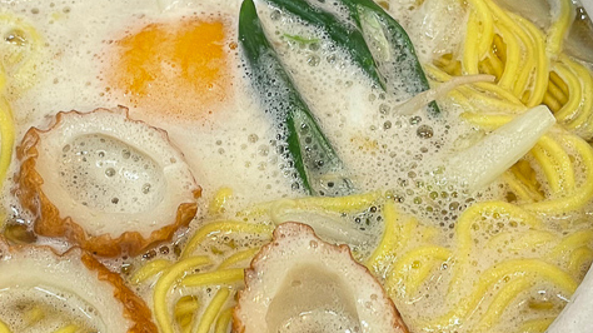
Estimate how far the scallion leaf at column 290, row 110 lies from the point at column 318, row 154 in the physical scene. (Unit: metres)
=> ~0.011 m
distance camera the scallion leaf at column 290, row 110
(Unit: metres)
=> ~0.231 m
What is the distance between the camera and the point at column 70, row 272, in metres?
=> ~0.201 m
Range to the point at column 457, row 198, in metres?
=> ~0.224 m
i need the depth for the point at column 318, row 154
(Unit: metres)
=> ~0.229 m
